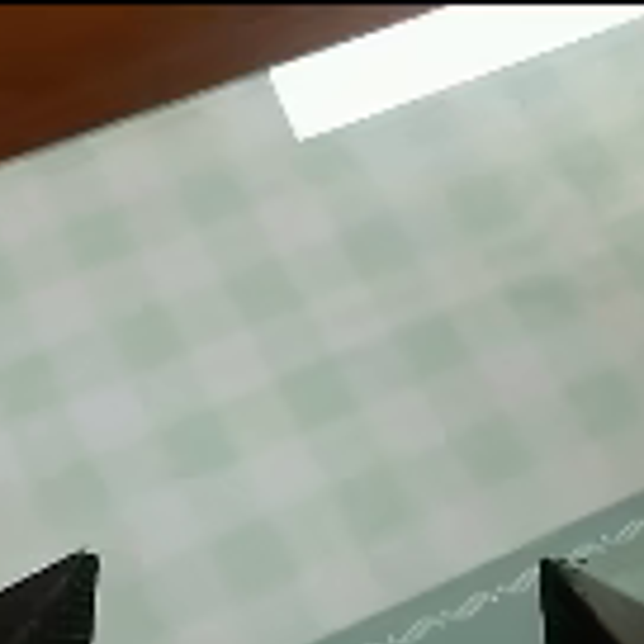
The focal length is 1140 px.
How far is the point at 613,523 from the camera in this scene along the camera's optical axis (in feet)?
2.117

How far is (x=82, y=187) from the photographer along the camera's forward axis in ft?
2.406

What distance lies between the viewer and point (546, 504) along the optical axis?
647mm

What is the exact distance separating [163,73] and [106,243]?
131 mm

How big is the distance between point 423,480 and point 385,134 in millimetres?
238

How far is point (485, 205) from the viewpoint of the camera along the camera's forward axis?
0.734 meters

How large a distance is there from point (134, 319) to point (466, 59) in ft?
0.947

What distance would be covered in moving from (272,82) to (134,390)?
23.6 cm

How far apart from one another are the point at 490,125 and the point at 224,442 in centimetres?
28.0

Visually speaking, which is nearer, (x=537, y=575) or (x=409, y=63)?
(x=537, y=575)

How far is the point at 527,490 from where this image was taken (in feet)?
2.134

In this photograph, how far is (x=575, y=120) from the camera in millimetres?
765

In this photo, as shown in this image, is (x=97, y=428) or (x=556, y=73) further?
(x=556, y=73)

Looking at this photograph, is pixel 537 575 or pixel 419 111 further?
pixel 419 111

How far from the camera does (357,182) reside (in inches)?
29.11

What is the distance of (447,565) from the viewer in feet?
2.063

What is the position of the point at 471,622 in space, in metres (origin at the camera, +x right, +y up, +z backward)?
(0.082, -0.165, -0.615)

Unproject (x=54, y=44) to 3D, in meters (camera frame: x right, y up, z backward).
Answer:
(-0.178, 0.184, -0.776)

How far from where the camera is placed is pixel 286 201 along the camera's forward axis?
732 millimetres

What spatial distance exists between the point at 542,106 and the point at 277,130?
177 millimetres

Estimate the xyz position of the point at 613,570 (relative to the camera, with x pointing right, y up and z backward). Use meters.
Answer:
(0.165, -0.140, -0.632)
